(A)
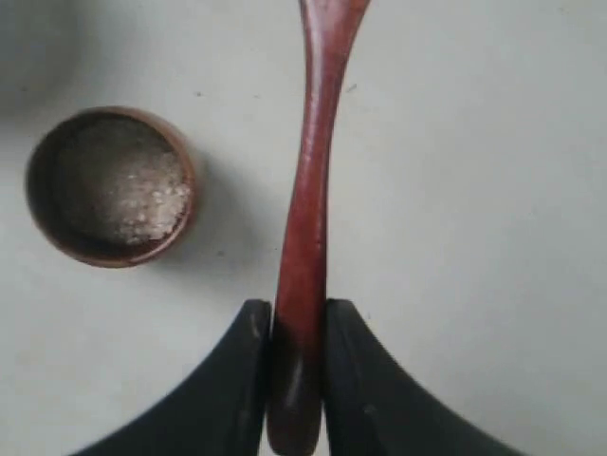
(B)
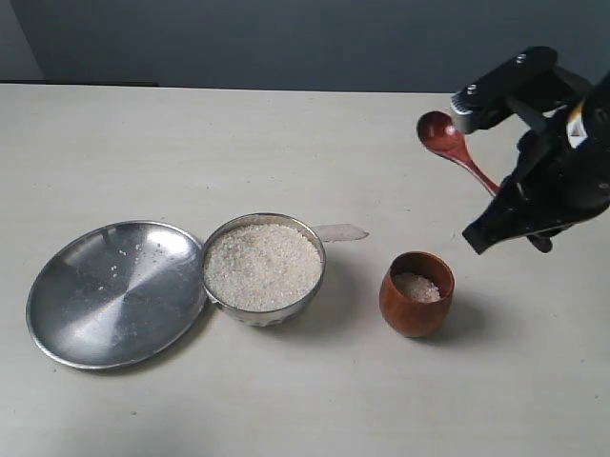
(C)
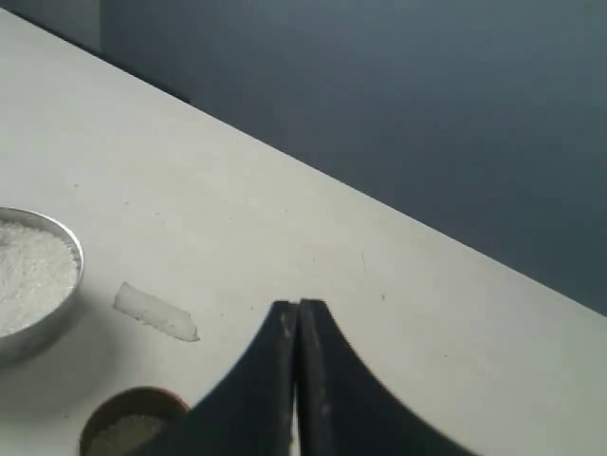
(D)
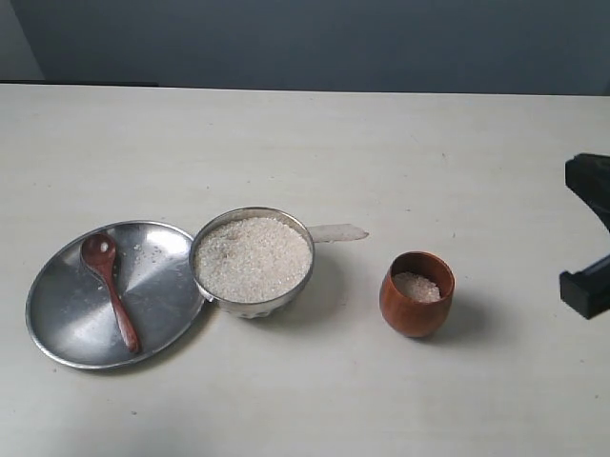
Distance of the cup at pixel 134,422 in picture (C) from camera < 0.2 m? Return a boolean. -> false
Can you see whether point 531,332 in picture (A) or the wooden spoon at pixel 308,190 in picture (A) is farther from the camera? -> Point 531,332 in picture (A).
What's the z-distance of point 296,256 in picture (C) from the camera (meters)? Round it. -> Point 296,256 in picture (C) sits about 0.54 m away.
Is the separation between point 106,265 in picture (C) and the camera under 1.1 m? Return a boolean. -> true
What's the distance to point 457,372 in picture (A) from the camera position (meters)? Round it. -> Roughly 0.33 m.
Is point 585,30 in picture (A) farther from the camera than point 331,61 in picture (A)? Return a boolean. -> true
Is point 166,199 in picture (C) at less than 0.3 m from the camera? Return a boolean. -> false
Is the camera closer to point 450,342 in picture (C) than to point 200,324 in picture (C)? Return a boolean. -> false
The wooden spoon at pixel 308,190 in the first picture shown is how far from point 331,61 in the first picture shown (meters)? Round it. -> Close to 0.03 m.
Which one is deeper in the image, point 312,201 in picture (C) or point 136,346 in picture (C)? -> Point 312,201 in picture (C), I'd say.
